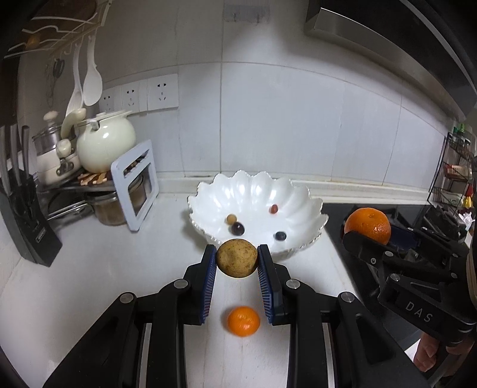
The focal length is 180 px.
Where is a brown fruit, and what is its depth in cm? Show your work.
Location: (237, 258)
Edges: (236, 238), (236, 278)
Span in pixels = 278 - 238 = 40 px
Real span ~ 2.5 cm
Depth = focal length * real span / span in pixels = 180 * 2.5 / 40 = 11.2 cm
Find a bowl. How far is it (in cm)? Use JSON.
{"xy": [310, 206], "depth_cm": 39.8}
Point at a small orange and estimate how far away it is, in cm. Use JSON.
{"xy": [244, 320], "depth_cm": 19.7}
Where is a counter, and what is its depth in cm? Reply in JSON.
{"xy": [98, 268], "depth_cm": 27.4}
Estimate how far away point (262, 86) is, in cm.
38.0
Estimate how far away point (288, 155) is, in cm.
48.2
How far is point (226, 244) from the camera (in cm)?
11.3
